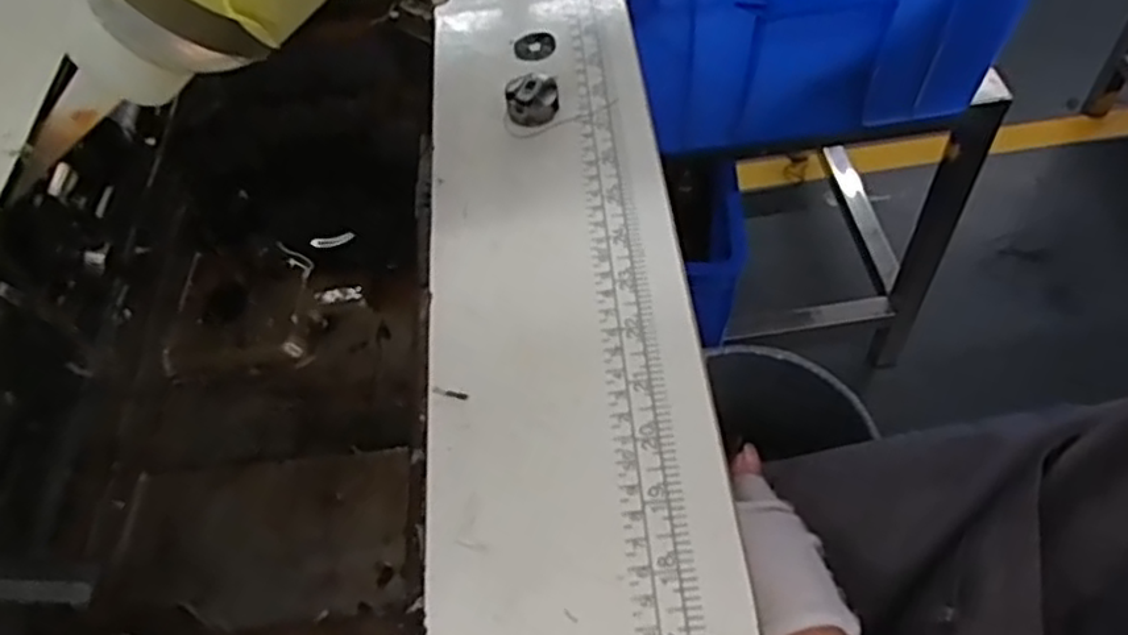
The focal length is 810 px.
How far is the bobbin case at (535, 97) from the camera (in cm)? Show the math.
Opposite edges: (531, 72), (531, 128)
Real size ≈ 2.8 cm
Size in pixels = 128 − 72 = 56 px
Depth = focal length × real size / size in pixels = 810 × 2.8 / 56 = 40.5 cm
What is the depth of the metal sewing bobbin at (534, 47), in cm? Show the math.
Opposite edges: (513, 50), (556, 43)
Real size ≈ 2.4 cm
Size in pixels = √((556 − 513)² + (50 − 43)²) = 44 px
Depth = focal length × real size / size in pixels = 810 × 2.4 / 44 = 44.2 cm
